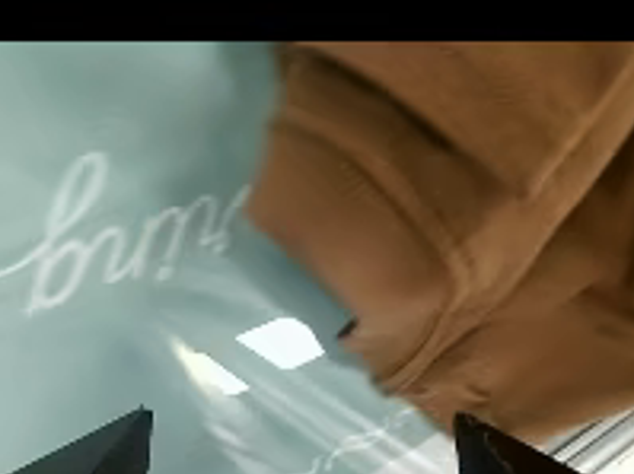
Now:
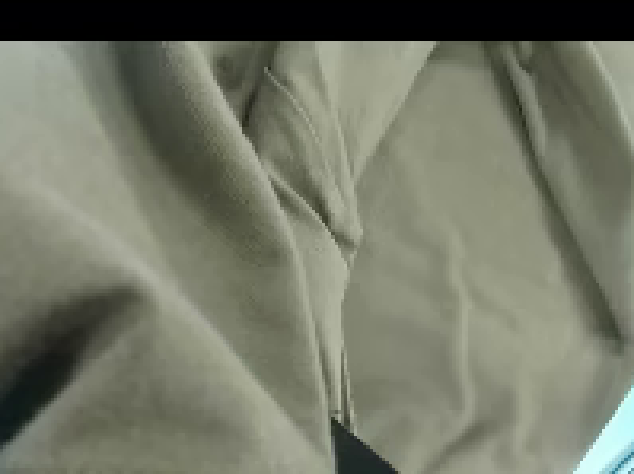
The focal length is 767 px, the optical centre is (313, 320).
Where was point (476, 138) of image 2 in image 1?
out of view
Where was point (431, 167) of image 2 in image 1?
out of view
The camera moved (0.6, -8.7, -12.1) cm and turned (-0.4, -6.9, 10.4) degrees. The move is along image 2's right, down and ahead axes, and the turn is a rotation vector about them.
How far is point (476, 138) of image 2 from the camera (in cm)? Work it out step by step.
Match in image 1: out of view, so can't triangulate
Depth by eye ~ 37.8 cm
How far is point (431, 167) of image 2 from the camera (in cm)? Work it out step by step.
Match in image 1: out of view, so can't triangulate
Depth by eye ~ 36.6 cm
